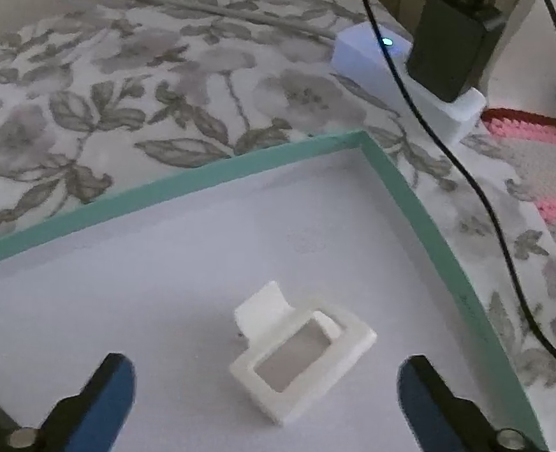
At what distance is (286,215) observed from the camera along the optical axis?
20.4 centimetres

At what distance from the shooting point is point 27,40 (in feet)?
1.015

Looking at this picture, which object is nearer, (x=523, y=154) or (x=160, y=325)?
(x=160, y=325)

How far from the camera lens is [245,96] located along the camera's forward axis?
25.8 centimetres

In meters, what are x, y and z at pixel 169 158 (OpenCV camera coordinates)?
(-0.064, -0.041, 0.227)

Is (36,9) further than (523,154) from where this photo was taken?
Yes

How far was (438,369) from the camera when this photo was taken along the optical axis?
165 millimetres

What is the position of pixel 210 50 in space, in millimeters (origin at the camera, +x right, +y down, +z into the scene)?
(-52, -140, 287)

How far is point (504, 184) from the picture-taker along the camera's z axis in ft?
0.762

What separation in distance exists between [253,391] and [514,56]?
0.300 m

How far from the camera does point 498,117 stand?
275 millimetres

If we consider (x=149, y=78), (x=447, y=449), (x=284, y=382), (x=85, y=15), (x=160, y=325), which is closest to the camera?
(x=447, y=449)

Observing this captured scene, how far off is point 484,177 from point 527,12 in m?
0.131

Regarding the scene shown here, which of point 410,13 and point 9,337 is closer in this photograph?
point 9,337

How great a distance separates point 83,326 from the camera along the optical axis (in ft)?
0.550

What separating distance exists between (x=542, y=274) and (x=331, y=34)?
0.246 m

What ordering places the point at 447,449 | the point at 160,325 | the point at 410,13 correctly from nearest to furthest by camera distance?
the point at 447,449
the point at 160,325
the point at 410,13

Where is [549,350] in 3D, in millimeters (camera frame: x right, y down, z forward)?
(151, 65, 171)

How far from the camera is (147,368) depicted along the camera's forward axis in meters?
0.160

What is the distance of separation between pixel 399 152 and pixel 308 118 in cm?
6.2

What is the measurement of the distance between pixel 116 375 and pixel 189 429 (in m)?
0.073

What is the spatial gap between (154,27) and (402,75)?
0.218 m

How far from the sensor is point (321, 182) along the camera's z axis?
21.4 centimetres
